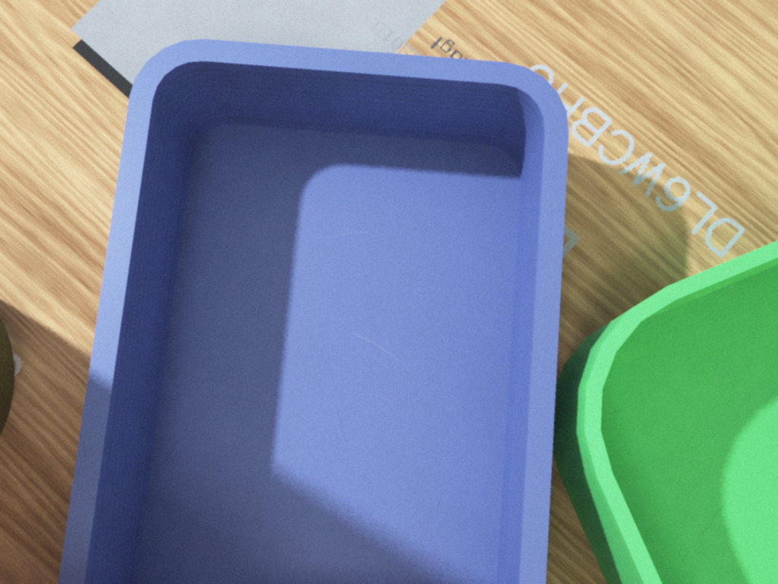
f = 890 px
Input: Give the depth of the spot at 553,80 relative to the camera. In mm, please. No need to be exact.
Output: 274
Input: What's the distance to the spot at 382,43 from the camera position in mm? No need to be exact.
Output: 276
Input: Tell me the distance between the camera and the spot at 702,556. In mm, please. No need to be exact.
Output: 245
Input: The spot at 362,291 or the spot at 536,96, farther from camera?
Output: spot at 362,291
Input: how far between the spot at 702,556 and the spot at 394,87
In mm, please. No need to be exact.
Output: 152
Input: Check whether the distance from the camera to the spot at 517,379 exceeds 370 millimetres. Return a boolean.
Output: false
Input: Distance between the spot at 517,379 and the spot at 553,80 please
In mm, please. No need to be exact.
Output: 98
